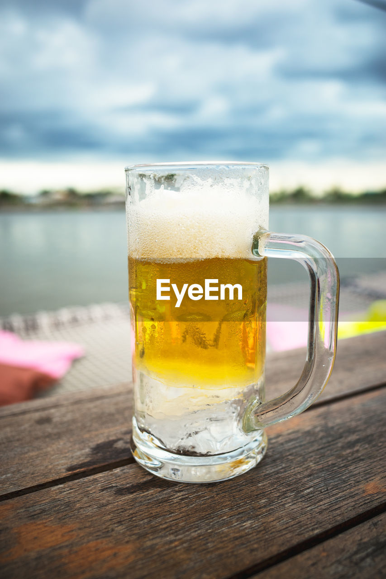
Q1. Give your best guess for how wide the mug is. Use m. Use a full sentence.
A1. The mug has a width of 0.11 metres.

Q2. The glass rim — how long is it, in m? Use a full sentence.
A2. The actual length of the glass rim is close to 0.08 metres.

Q3. If I'm looking through this camera, how far away is the glass base, in m? Use a full sentence.
A3. The distance from the camera to the glass base is 0.35 metres.

Q4. Which is largest, the mug or the glass base? Use a full sentence.
A4. Of the mug and the glass base, the bigger one in real life is the mug.

